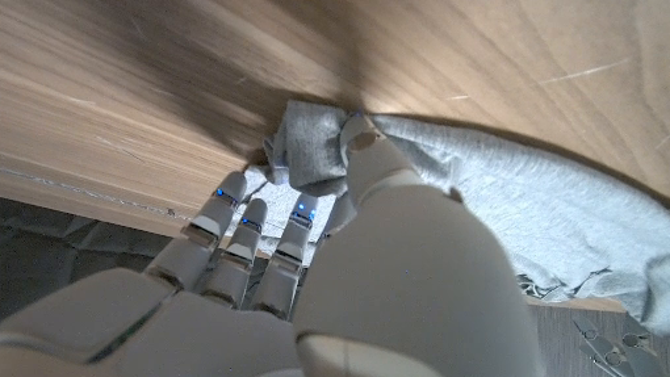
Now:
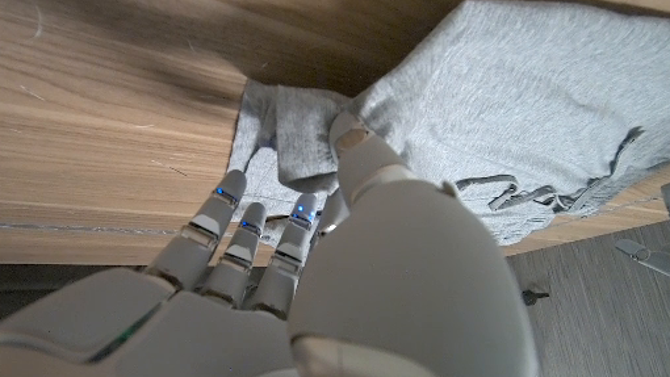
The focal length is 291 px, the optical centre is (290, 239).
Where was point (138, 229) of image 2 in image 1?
[92, 192]
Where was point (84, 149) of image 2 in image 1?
[6, 103]
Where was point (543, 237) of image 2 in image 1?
hidden
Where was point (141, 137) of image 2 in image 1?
[80, 110]
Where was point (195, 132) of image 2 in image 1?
[150, 124]
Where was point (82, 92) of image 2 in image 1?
out of view
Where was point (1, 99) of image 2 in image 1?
out of view
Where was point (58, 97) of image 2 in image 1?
out of view
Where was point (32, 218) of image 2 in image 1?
out of view
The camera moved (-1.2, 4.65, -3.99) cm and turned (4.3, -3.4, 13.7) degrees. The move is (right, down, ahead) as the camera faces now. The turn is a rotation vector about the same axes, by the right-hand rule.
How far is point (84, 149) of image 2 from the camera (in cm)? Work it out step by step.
Same point in image 1: (6, 103)
Lens distortion: small, but non-square pixels can throw off triangulation
Depth by eye ≈ 23.9 cm
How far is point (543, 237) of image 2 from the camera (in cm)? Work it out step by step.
Same point in image 1: hidden, so can't triangulate
Depth by eye ≈ 61.4 cm
